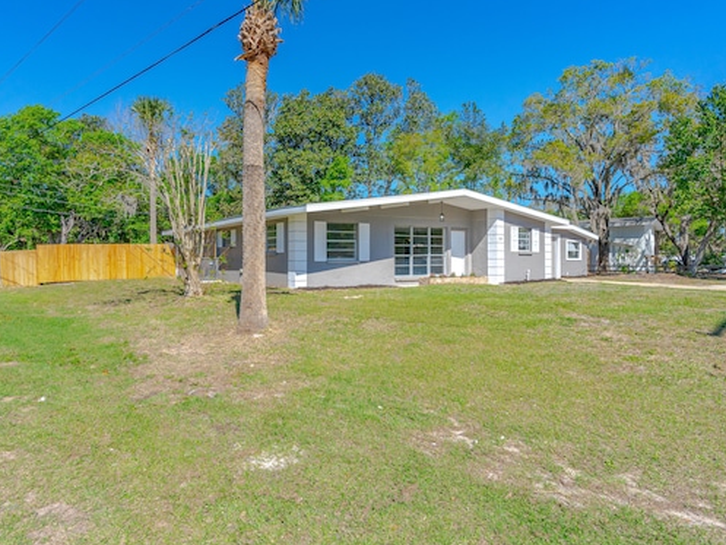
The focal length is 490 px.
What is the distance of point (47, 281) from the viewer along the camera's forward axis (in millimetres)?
20712

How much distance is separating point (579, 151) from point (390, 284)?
16702 mm

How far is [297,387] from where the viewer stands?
5455mm

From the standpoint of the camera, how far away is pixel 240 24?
28.3 ft

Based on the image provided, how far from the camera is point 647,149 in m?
26.2

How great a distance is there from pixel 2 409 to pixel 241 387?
2254mm

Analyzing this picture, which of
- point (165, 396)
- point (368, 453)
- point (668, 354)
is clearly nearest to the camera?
point (368, 453)

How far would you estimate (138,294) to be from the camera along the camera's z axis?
14.5 metres

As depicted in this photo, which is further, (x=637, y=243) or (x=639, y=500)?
(x=637, y=243)

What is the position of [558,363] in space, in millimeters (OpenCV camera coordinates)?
(2528, 1171, 6512)

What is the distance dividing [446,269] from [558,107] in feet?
48.0

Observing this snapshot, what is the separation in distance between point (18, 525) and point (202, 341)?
497 centimetres

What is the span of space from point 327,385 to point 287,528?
2757mm

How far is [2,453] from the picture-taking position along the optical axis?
363 cm

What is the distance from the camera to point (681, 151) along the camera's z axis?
22934 mm

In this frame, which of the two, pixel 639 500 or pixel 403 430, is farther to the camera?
pixel 403 430

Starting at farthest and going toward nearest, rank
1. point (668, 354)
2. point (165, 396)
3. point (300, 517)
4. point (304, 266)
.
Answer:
point (304, 266), point (668, 354), point (165, 396), point (300, 517)

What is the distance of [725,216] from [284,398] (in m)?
23.7

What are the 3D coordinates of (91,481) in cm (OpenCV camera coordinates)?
(-182, 140, 325)

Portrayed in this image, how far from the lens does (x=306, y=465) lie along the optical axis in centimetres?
360

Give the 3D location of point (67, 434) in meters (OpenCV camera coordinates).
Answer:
(-2.46, 1.35, 4.03)

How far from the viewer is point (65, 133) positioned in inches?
1091

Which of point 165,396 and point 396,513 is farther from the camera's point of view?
point 165,396
